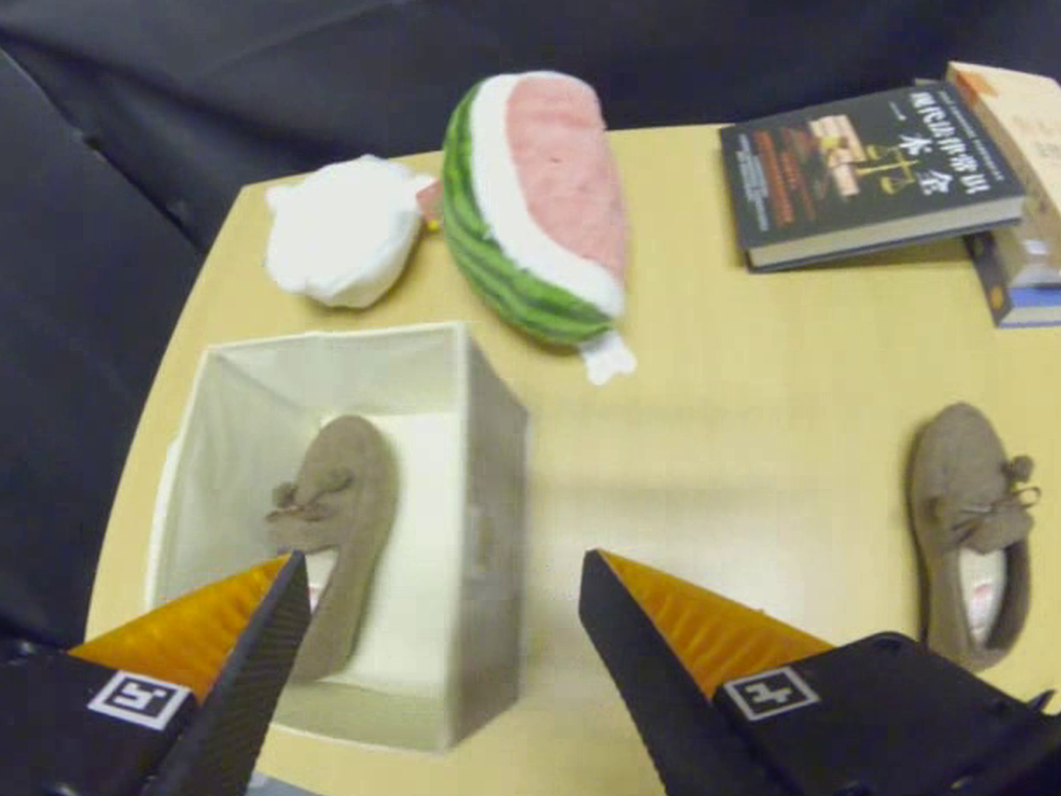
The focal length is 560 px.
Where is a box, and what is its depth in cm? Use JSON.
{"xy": [423, 684], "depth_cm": 32.3}
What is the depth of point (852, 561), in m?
0.280
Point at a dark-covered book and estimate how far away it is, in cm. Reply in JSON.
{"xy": [871, 172], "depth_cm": 36.0}
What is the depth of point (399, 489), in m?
0.433
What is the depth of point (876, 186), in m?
0.353
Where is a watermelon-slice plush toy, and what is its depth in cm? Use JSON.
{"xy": [533, 176], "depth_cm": 40.0}
